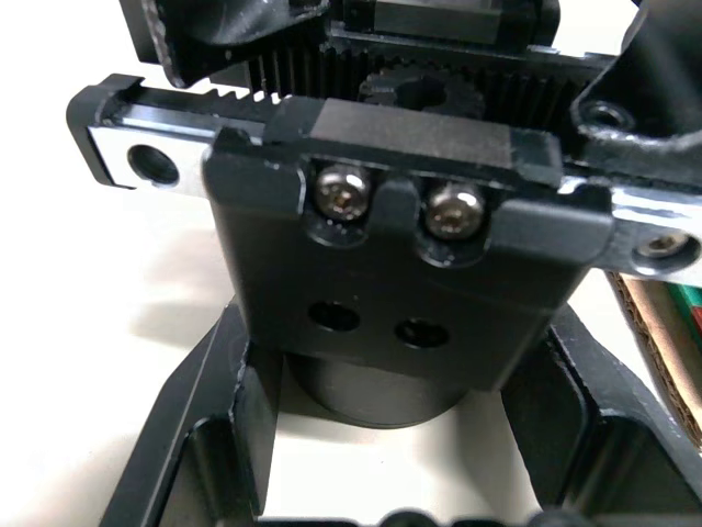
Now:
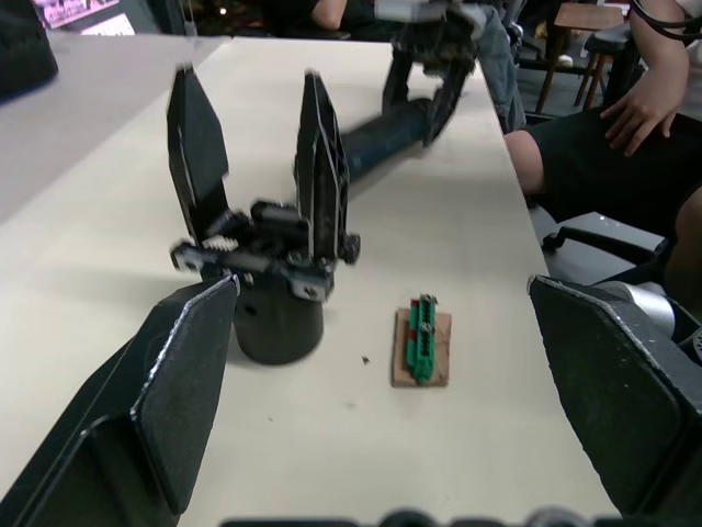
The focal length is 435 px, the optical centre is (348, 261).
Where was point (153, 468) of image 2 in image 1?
on the gripper
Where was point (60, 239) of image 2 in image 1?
out of view
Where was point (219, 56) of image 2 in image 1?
out of view
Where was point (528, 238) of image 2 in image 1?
out of view
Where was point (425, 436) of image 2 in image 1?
out of view
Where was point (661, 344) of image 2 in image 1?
on the gripper
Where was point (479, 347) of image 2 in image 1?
out of view
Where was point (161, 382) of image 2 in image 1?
on the gripper
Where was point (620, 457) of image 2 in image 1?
on the gripper
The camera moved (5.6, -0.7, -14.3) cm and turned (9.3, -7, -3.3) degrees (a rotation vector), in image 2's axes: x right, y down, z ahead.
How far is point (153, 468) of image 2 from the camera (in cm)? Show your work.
Same point in image 1: it moves with the camera, so can't triangulate
Estimated depth ~ 6.2 cm
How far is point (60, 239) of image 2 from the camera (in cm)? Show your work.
Same point in image 1: out of view, so can't triangulate
Estimated depth ~ 31.0 cm
